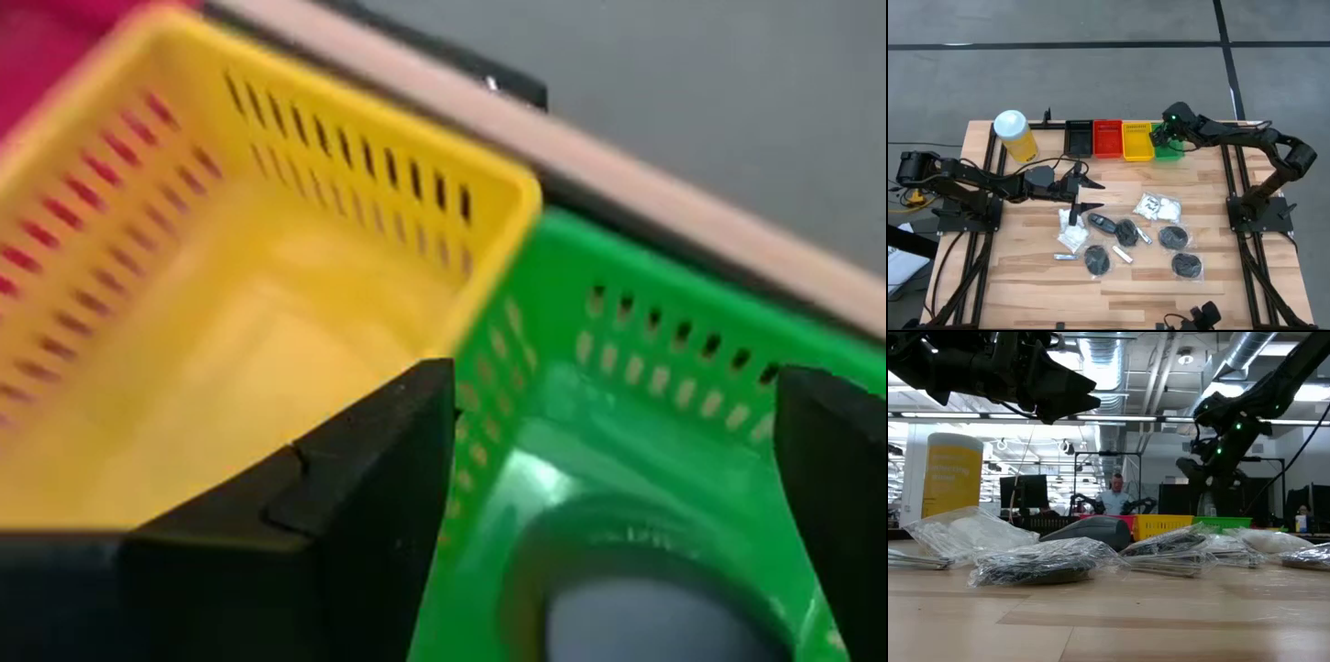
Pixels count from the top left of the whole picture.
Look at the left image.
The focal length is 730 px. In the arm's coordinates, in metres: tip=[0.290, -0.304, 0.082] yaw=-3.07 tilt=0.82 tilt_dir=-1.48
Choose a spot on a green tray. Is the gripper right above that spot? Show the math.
Green tray: at (726, 415)
Going straight down, the gripper lands at: (593, 488)
Error right in the picture ~ 0.032 m
Error up in the picture ~ 0.016 m
Picture right, in the arm's axes = (cos(yaw), sin(yaw)) = (cos(-3.07), sin(-3.07)) = (-0.997, -0.072)
Picture up, in the arm's axes = (-sin(yaw), cos(yaw)) = (0.072, -0.997)
Move = error right * picture right + error up * picture up = 0.032 * (-0.997, -0.072) + 0.016 * (0.072, -0.997) = (-0.031, -0.018) m
Goal = tip + move = (0.290, -0.304) + (-0.031, -0.018) = (0.259, -0.322) m
Distance to move = sqrt((-0.031)**2 + (-0.018)**2) = 0.036 m
Lined up (within 0.02 m)? 0.036 >= 0.02, so no
